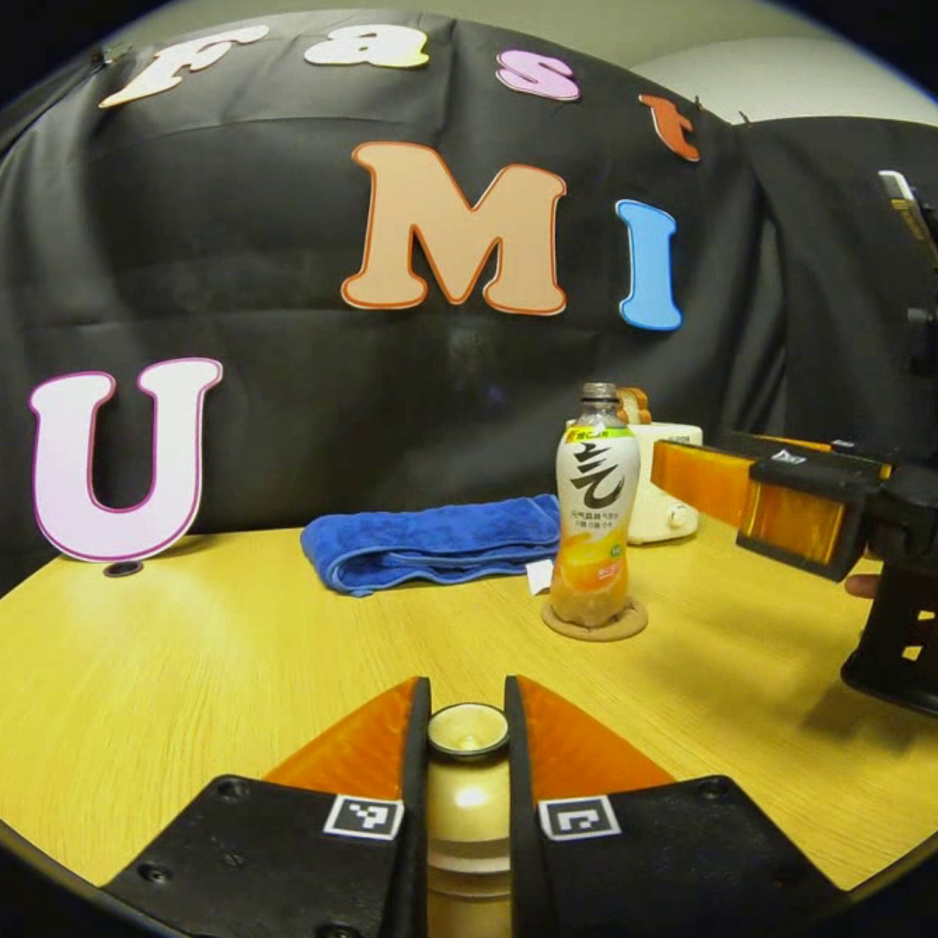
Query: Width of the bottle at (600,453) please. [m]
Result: It measures about 0.051 m.
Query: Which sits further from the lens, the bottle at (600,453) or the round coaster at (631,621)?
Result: The round coaster is farther.
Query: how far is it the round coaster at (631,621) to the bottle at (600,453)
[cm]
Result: roughly 16.2 cm
